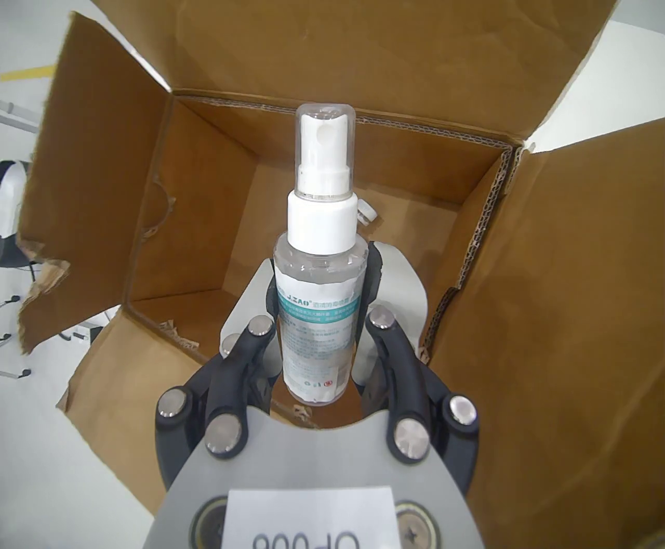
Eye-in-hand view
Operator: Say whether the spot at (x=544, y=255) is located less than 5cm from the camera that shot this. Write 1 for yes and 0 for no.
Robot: 0
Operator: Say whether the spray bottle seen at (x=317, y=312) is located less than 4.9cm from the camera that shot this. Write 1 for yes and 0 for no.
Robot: 0
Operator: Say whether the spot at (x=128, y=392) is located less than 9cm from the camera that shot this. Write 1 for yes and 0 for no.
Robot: 0
